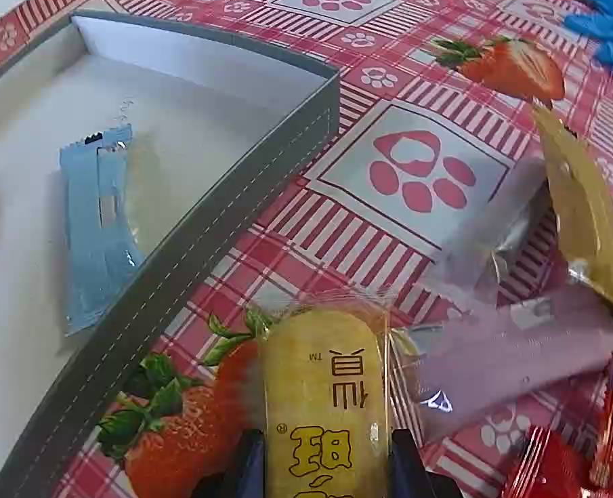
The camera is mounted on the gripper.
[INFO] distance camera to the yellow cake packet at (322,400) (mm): 110
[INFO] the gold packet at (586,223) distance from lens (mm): 125
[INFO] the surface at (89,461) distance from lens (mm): 116
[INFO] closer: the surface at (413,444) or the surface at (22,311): surface at (413,444)
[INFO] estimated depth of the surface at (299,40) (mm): 228
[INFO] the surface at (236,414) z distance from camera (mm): 125
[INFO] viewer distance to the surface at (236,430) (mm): 122
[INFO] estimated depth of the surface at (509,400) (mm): 110
